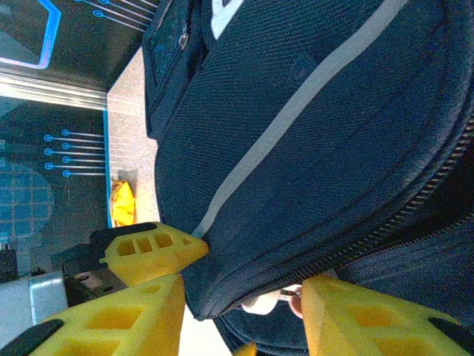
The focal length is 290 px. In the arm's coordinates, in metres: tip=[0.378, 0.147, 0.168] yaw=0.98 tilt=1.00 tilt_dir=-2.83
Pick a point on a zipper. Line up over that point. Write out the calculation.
Zipper: at (363, 248)
Where the gripper would land: (279, 279)
Offset right in the picture ≈ 0.029 m
Offset up in the picture ≈ 0.014 m
Picture right, in the arm's axes = (cos(yaw), sin(yaw)) = (cos(0.98), sin(0.98)) = (0.557, 0.830)
Picture up, in the arm's axes = (-sin(yaw), cos(yaw)) = (-0.830, 0.557)
Move = offset right × picture right + offset up × picture up = 0.029 × (0.557, 0.830) + 0.014 × (-0.830, 0.557) = (0.005, 0.032) m
Goal = tip + move = (0.378, 0.147) + (0.005, 0.032) = (0.383, 0.179) m
Length of the move = √(0.005² + 0.032²) = 0.032 m
Lined up before moving (within 0.02 m)? 0.032 ≥ 0.02, so no
